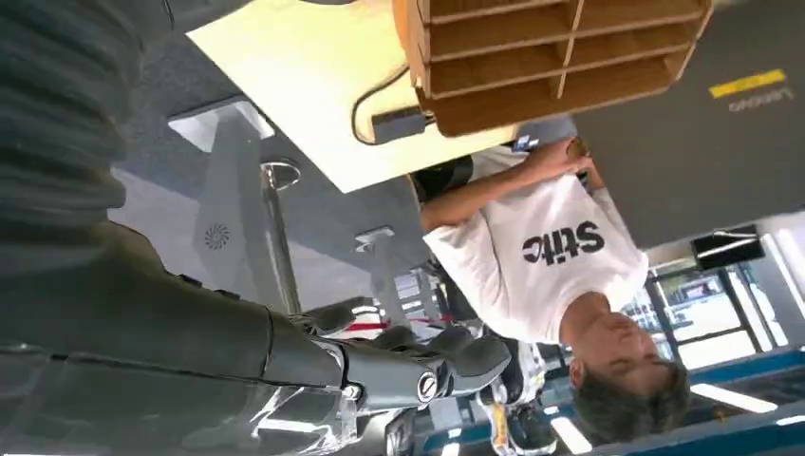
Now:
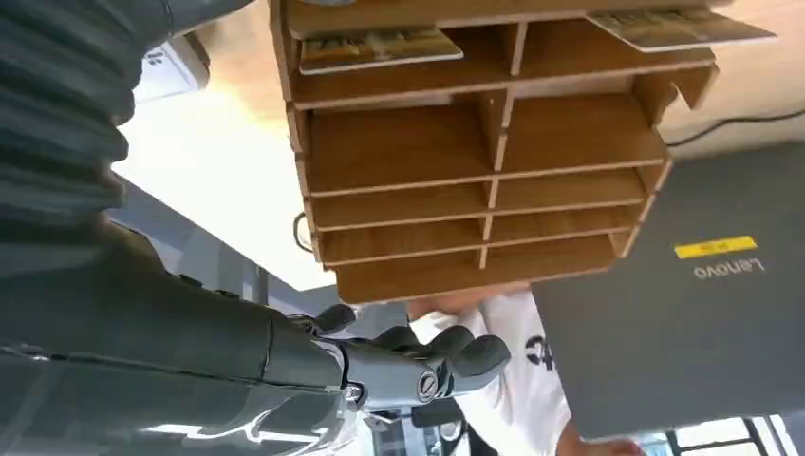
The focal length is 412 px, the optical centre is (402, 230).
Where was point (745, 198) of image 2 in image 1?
[776, 36]
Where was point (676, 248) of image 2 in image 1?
[711, 88]
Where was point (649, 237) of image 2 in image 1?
[686, 81]
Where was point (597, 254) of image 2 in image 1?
[656, 76]
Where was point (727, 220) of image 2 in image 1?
[759, 58]
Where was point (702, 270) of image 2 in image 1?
[735, 104]
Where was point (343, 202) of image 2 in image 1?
[450, 33]
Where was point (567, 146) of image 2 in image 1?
out of view
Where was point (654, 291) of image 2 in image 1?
[693, 126]
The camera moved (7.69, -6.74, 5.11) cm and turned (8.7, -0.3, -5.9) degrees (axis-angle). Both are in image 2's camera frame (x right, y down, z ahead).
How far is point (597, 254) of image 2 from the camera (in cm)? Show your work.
Match in image 1: (656, 76)
Lens distortion: small
Without the rotation = (656, 76) rotated by (-8.7, 0.3, 5.9) degrees = (660, 169)
Parallax in y = 169 - 254 = -85 px
Pixels from centre = 169 - 230 = -61 px
Depth = (focal length * move down - pixels from centre * move ahead) / parallax = (412 * (-6.74) - (-61) * 5.11) / (-85) = (-2776.88 - (-311.71)) / (-85) = -2465.17 / (-85) = 29.0 cm
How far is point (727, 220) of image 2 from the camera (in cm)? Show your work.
Match in image 1: (759, 58)
Lens distortion: small
Without the rotation = (759, 58) rotated by (-8.7, 0.3, 5.9) degrees = (759, 162)
Parallax in y = 162 - 220 = -58 px
Pixels from centre = 162 - 230 = -68 px
Depth = (focal length * move down - pixels from centre * move ahead) / parallax = (412 * (-6.74) - (-68) * 5.11) / (-58) = (-2776.88 - (-347.48)) / (-58) = -2429.4 / (-58) = 41.9 cm
